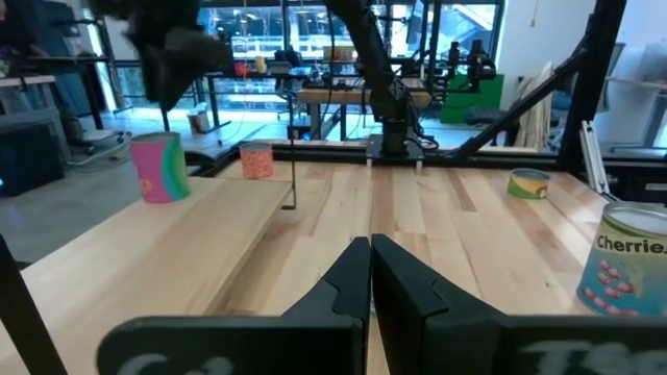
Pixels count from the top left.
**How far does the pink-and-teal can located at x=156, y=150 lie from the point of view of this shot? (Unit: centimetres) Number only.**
42

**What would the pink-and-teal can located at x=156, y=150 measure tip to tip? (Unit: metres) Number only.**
0.09

